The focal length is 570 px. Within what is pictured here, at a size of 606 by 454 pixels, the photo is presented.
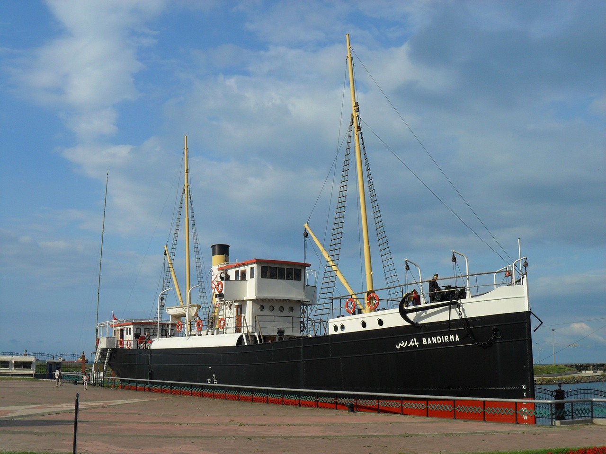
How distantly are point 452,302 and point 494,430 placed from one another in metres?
4.71

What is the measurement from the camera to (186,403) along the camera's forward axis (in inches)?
962

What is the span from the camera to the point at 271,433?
14.1 metres

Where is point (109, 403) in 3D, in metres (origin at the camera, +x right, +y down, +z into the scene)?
(-8.19, 7.49, 23.95)

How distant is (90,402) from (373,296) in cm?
1301

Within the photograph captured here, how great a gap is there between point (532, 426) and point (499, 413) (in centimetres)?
152

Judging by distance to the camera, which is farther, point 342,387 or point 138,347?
point 138,347

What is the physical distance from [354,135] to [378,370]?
1132cm

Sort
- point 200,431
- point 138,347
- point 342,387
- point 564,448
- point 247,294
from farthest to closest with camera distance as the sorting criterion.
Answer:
point 138,347 → point 247,294 → point 342,387 → point 200,431 → point 564,448

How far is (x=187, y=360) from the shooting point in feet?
103

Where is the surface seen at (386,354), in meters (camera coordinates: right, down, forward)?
(2.95, 4.50, 19.95)

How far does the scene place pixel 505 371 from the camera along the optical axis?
1705cm

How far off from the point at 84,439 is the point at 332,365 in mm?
11470

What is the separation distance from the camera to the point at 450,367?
18.3 m

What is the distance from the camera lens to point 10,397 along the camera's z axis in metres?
26.0

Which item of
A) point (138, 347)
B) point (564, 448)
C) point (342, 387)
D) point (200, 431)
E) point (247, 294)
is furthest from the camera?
point (138, 347)

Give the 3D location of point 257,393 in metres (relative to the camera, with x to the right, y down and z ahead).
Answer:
(-2.04, 7.45, 25.25)

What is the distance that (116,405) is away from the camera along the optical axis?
23.0 metres

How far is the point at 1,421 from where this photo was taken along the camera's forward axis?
16.1 metres

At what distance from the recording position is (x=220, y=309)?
101ft

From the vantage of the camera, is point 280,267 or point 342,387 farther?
point 280,267

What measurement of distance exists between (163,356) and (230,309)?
6876 millimetres

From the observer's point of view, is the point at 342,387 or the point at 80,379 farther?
the point at 80,379
